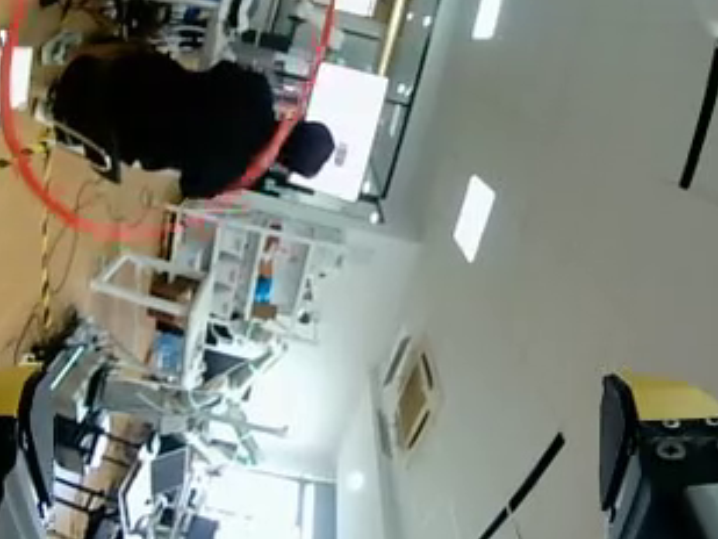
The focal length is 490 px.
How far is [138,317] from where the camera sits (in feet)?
13.91

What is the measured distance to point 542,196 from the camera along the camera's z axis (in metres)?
2.85

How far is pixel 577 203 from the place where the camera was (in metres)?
2.46

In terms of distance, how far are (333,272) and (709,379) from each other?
4.10 m

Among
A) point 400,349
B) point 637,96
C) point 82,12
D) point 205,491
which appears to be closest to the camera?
point 82,12

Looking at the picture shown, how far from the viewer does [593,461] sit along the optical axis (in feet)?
6.17

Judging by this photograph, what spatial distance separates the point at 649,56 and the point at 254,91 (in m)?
1.85

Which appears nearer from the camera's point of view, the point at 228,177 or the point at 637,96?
the point at 228,177

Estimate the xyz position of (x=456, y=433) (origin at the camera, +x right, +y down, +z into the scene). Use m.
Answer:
(0.693, 1.189, 3.330)

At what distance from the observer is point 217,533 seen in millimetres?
4928

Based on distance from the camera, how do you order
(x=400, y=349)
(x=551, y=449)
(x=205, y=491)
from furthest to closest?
(x=205, y=491) > (x=400, y=349) > (x=551, y=449)

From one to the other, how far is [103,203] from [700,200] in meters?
3.17

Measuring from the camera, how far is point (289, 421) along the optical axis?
5.93 metres

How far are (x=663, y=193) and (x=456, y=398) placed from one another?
7.141 ft

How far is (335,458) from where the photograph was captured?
6.23 m

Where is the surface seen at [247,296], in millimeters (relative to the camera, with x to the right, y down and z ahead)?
(-1113, 288, 4862)

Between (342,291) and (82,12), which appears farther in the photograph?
(342,291)

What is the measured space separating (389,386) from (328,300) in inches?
44.49

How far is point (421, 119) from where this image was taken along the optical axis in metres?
5.92

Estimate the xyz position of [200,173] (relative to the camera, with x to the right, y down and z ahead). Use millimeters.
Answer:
(-513, -303, 1509)

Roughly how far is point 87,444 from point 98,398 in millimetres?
301

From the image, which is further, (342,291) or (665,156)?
(342,291)

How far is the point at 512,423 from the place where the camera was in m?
2.65
